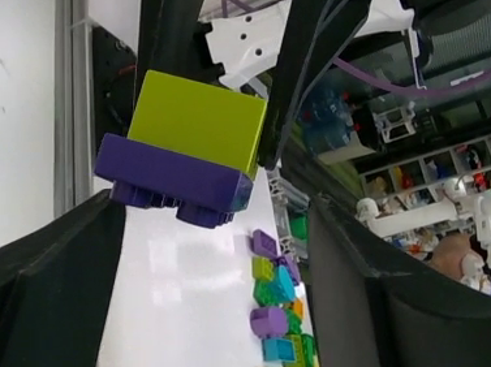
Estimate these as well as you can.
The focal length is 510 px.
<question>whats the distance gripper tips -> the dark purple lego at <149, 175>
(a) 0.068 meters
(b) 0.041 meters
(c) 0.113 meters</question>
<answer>b</answer>
